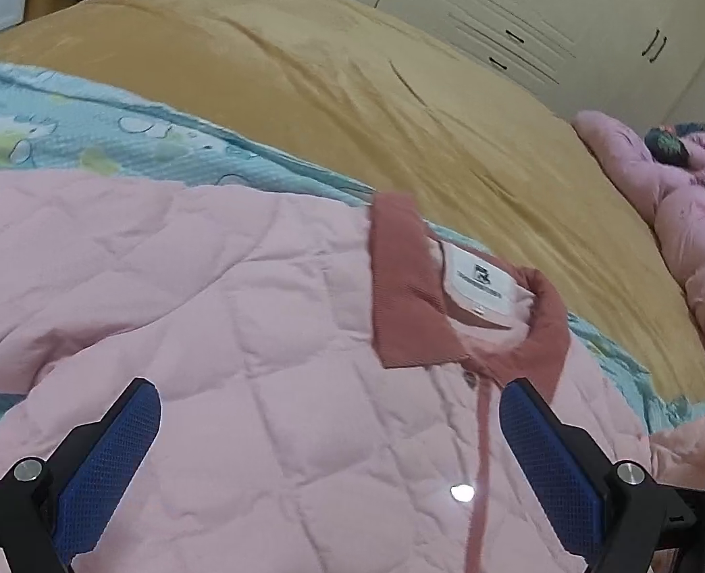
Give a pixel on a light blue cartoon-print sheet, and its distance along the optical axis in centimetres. (11, 131), 26.0 centimeters
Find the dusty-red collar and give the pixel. (409, 293)
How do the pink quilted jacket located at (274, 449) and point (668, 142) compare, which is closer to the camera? The pink quilted jacket located at (274, 449)
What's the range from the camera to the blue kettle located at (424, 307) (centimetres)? Not in frame
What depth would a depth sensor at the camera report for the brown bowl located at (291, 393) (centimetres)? Not in the image
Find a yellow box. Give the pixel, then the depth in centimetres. No yellow box in view
